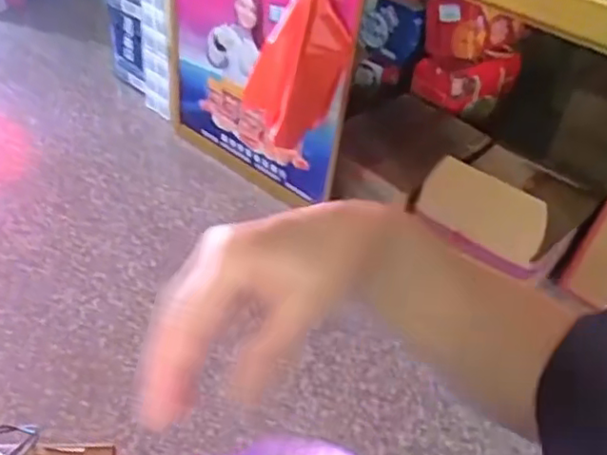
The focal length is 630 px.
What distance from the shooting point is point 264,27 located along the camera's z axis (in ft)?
4.961

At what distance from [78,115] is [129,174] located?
1.095 ft

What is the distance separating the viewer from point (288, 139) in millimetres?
1529

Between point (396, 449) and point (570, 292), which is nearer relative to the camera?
point (396, 449)

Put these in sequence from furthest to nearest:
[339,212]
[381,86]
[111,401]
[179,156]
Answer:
[381,86]
[179,156]
[111,401]
[339,212]

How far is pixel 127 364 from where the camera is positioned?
1.260 metres

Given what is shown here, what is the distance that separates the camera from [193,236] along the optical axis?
1.566 m

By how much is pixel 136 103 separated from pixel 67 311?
951mm

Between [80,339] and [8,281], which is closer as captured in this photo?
[80,339]

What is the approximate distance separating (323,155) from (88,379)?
0.778 meters

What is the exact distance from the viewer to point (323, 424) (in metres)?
1.193

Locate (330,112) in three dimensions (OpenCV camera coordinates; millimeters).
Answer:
(62, -270, 1501)

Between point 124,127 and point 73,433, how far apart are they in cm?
117.3

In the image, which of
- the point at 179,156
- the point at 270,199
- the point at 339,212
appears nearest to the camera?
the point at 339,212

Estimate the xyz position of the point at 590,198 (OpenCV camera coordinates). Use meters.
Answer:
(0.749, -0.076, 1.689)

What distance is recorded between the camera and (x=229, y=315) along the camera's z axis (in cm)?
28.6

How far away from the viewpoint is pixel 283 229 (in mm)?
301

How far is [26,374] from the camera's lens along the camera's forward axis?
3.945ft

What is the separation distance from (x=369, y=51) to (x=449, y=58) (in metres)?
0.265

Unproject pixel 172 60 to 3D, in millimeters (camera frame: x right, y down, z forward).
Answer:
(-385, -490, 1850)

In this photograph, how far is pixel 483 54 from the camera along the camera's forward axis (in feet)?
7.042

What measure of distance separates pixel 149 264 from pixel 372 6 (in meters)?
1.204

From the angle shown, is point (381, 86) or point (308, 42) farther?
point (381, 86)
